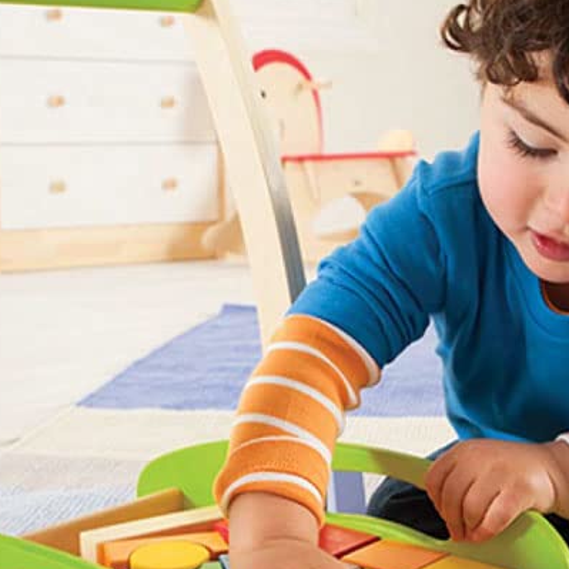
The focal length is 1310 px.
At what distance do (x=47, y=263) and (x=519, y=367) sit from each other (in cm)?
200

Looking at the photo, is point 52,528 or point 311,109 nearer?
point 52,528

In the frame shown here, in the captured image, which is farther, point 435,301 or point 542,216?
point 435,301

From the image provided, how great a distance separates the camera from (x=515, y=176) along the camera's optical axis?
63 cm

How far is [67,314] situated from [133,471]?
94cm

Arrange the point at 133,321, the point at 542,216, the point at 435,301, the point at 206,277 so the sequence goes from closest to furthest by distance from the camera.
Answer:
the point at 542,216 < the point at 435,301 < the point at 133,321 < the point at 206,277

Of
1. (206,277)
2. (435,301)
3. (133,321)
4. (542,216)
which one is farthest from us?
(206,277)

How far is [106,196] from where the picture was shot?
8.92ft

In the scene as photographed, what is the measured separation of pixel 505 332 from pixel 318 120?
6.95ft

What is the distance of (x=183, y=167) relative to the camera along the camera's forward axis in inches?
111

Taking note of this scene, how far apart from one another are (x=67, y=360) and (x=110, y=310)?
16.8 inches

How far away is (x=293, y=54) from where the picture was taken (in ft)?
10.3

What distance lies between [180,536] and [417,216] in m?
0.22

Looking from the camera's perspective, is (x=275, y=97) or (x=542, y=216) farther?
(x=275, y=97)

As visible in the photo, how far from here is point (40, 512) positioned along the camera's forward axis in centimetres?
101

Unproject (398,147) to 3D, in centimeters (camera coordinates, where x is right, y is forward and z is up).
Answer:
(24, 277, 29)

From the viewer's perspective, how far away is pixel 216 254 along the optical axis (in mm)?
2835

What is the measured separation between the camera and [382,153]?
2.67 m

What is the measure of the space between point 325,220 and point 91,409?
6.23ft

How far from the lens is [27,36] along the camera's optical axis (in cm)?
258

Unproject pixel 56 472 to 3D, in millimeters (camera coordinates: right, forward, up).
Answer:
(-198, 1145, -164)

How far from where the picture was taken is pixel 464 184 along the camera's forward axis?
2.41 ft

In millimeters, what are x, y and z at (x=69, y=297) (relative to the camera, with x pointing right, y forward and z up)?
(-364, 2260, -23)
